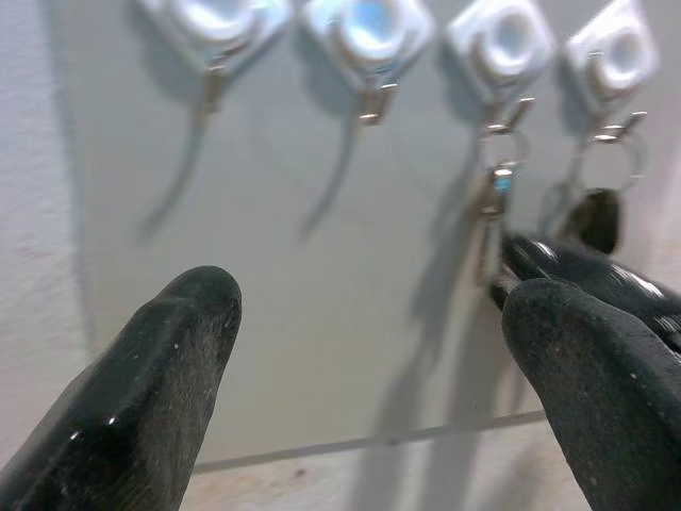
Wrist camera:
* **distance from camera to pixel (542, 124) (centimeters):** 20.3
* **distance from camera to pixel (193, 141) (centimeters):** 16.4
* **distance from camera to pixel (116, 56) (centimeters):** 15.0
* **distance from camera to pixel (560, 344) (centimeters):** 8.1
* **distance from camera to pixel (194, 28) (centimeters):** 15.1
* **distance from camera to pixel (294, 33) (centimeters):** 16.4
